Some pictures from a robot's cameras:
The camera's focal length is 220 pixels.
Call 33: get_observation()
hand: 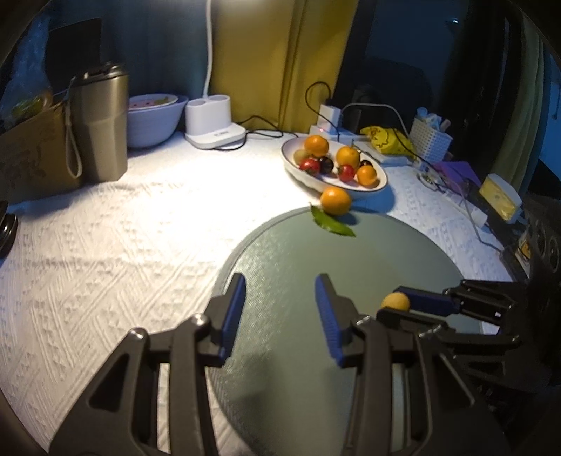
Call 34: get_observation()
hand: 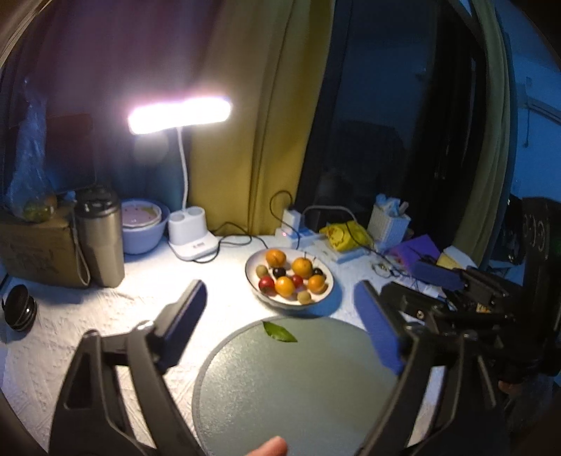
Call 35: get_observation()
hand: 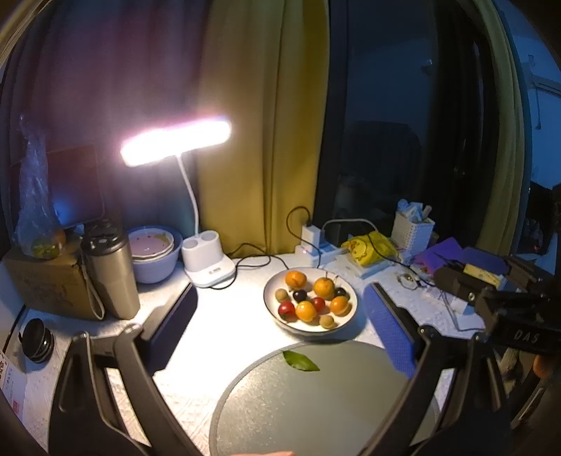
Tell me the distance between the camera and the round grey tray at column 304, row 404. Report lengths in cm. The camera is 21.0 centimeters from the round grey tray at column 304, row 404.
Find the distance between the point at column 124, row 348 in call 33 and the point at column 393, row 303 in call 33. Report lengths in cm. Estimated: 16.8 centimeters.
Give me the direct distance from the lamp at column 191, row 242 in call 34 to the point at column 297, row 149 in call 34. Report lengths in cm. About 31.8 centimeters, straight-line.
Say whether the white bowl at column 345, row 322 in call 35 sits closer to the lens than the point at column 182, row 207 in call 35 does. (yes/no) Yes.
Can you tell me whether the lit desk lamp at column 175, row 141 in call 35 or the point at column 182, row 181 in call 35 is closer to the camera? The lit desk lamp at column 175, row 141 in call 35 is nearer.
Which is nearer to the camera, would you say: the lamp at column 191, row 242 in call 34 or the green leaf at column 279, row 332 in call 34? The green leaf, by the look of it.
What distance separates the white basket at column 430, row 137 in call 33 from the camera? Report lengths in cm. About 42.4 centimeters.
